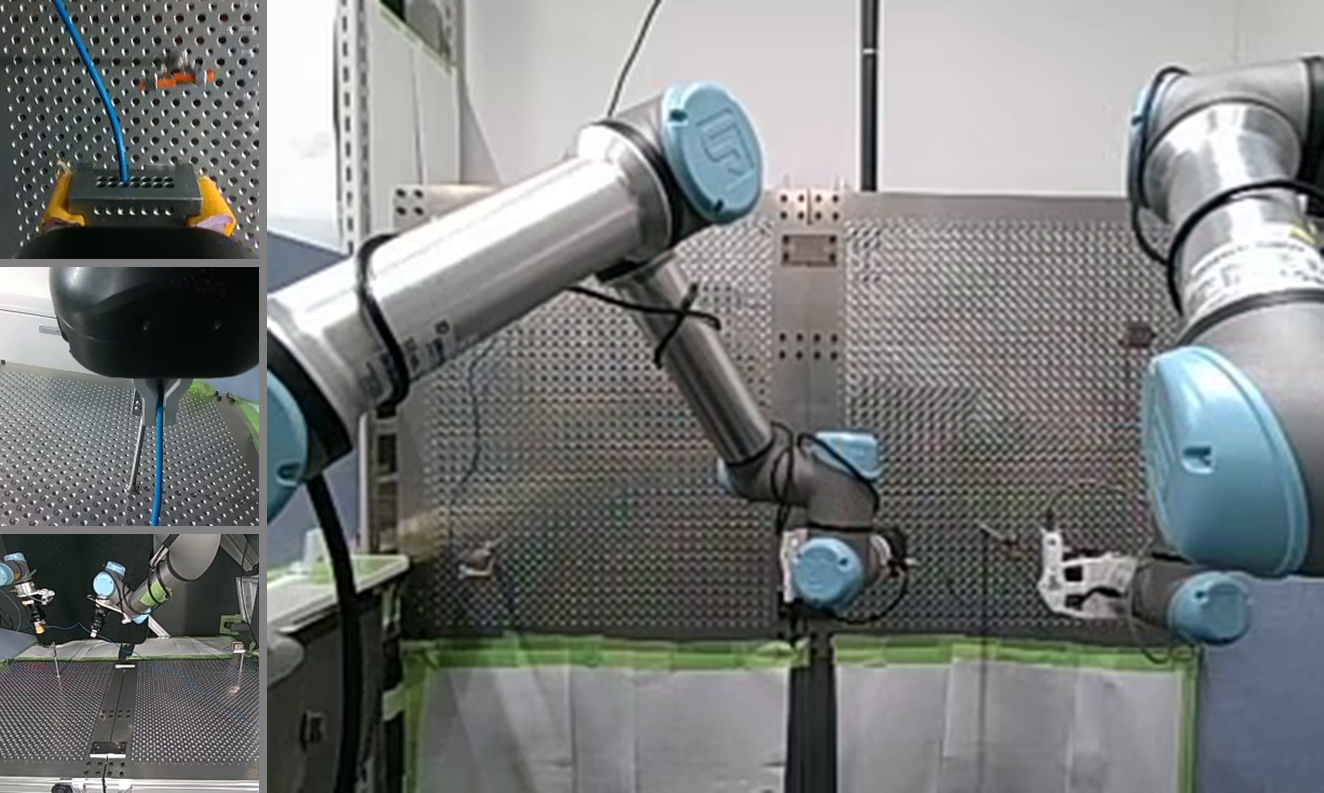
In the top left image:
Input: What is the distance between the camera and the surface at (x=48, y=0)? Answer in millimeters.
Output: 356 mm
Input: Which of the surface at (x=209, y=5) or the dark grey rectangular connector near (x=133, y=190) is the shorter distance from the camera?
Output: the dark grey rectangular connector near (x=133, y=190)
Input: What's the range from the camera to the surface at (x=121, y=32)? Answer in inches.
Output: 14.0 in
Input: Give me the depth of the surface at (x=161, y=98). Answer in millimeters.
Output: 364 mm
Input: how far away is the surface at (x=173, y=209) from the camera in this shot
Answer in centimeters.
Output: 12.2 cm
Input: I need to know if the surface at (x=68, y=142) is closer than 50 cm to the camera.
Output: yes
